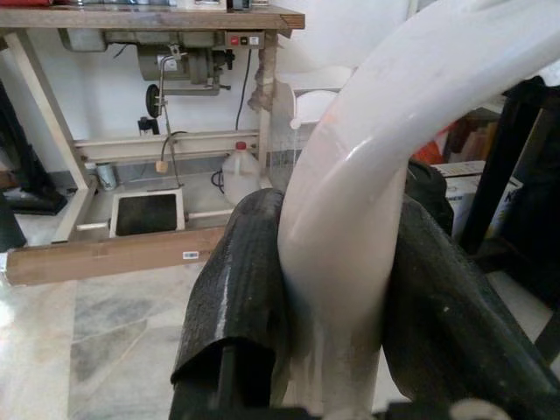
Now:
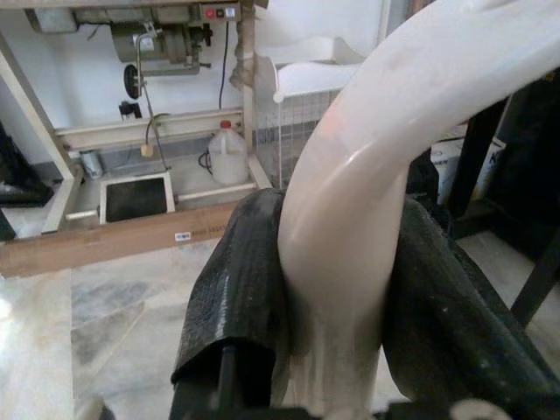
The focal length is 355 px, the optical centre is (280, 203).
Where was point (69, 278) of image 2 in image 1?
[74, 290]
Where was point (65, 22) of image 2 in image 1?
[94, 41]
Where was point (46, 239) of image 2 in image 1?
[55, 248]
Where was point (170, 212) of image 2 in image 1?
[179, 229]
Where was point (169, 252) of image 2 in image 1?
[175, 270]
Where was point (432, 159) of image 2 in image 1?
[447, 195]
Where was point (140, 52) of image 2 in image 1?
[163, 72]
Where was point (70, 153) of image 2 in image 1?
[86, 164]
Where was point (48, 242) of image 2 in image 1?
[57, 252]
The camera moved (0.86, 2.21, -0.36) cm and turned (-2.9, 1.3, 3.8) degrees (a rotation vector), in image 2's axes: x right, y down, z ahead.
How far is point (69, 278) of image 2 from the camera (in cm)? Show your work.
In image 1: (74, 290)
Lens distortion: small
Corrected for the turn = (74, 290) rotated by (2.9, -1.3, -3.8) degrees = (71, 286)
Parallax in y = 286 - 278 = 8 px, too small to triangulate
Estimated depth: about 107.7 cm
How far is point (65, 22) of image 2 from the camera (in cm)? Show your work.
In image 1: (94, 41)
Lens distortion: small
Corrected for the turn = (94, 41) rotated by (2.9, -1.3, -3.8) degrees = (68, 30)
Parallax in y = 30 - 22 = 8 px, too small to triangulate
Estimated depth: about 92.3 cm
